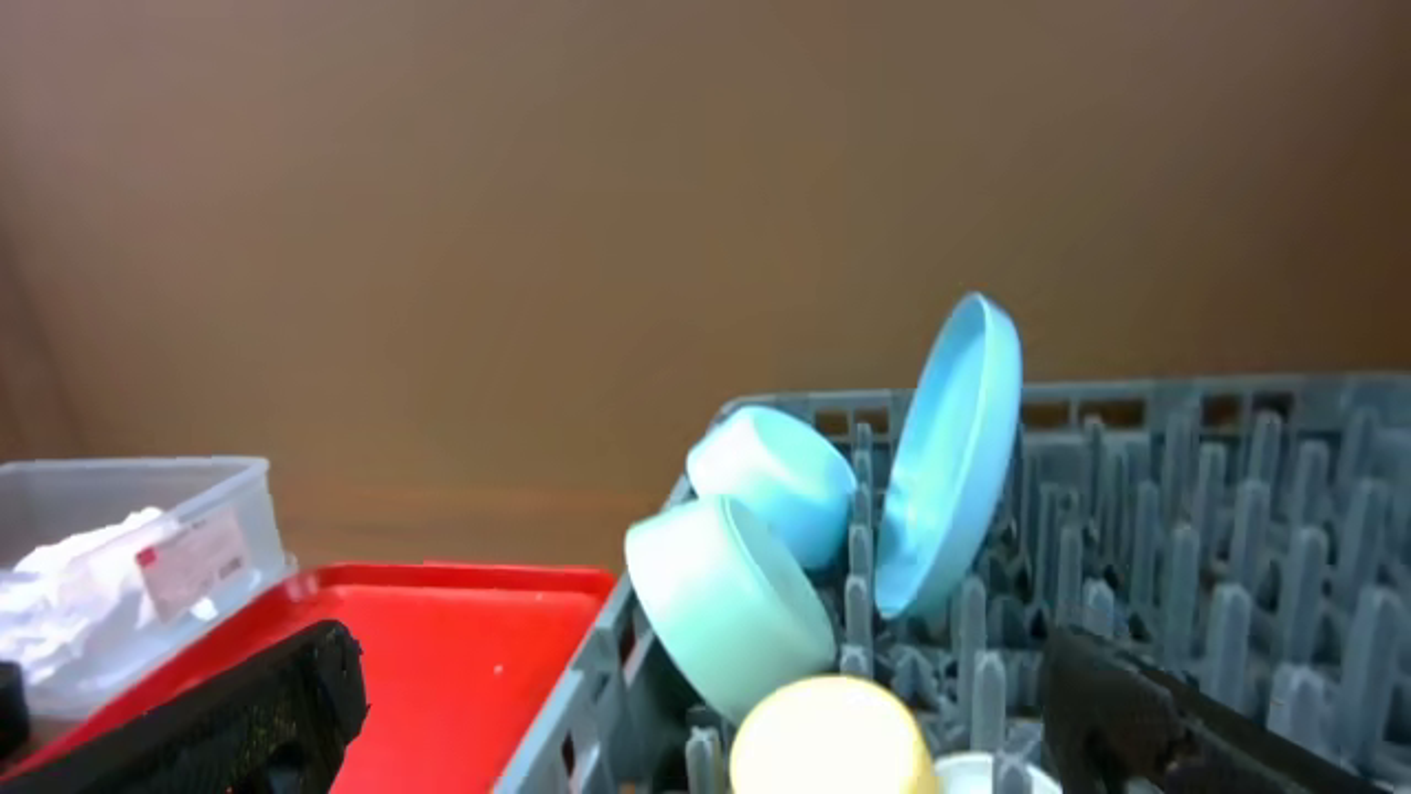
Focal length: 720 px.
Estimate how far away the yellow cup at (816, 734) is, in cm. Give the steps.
Actual span: about 5.4 cm
Edges: (737, 734), (920, 734)
Span in the image = 920 - 737 = 183 px
Depth = focal length * actual span / span in the image = 720 * 5.4 / 183 = 21.2 cm
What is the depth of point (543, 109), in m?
0.585
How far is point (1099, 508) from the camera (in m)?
0.510
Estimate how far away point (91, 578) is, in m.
0.453
